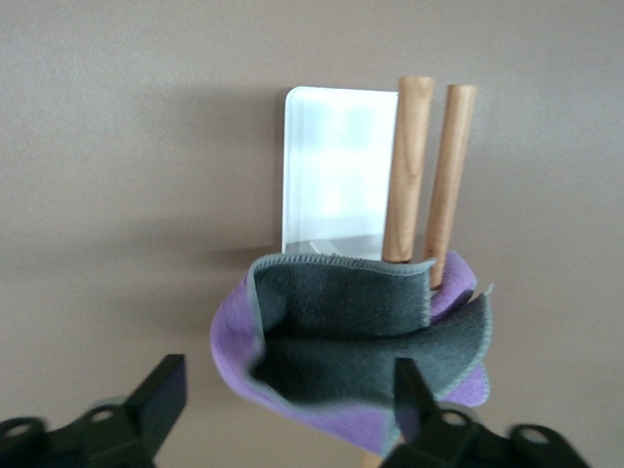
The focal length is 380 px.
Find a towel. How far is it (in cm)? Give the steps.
Position in the image: (308, 336)
Endpoints: (213, 356), (484, 353)
Size in pixels = sqrt((484 - 213)**2 + (356 - 353)**2) = 271 px
Physical size ~ 13.9 cm
Depth = focal length * physical size / size in pixels = 380 * 13.9 / 271 = 19.5 cm
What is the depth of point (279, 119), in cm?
27.3
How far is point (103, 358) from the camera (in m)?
0.296
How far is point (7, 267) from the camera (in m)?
0.259
